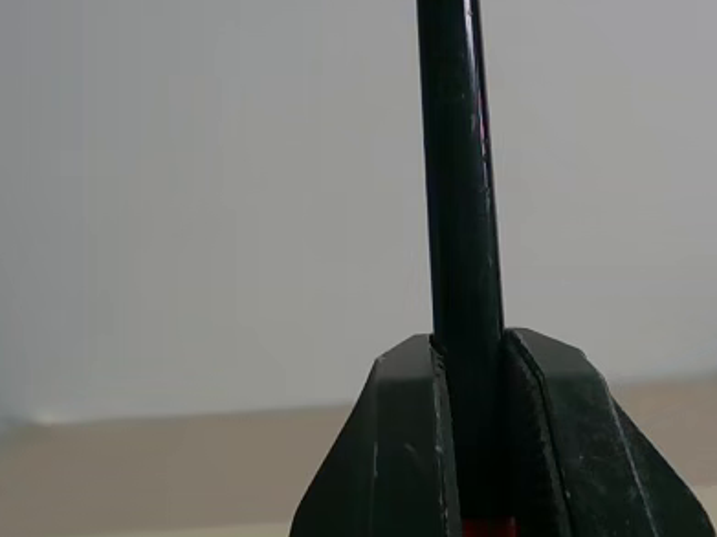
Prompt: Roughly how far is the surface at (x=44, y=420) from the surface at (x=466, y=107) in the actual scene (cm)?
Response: ~58 cm

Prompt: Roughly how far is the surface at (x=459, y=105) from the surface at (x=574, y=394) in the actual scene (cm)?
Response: ~4 cm

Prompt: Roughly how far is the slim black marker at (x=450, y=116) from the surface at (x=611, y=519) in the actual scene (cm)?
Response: ~6 cm

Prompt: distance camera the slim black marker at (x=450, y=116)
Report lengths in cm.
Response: ~10 cm

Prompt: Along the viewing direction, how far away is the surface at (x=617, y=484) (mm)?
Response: ~63 mm

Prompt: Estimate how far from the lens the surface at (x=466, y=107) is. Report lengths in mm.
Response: ~98 mm

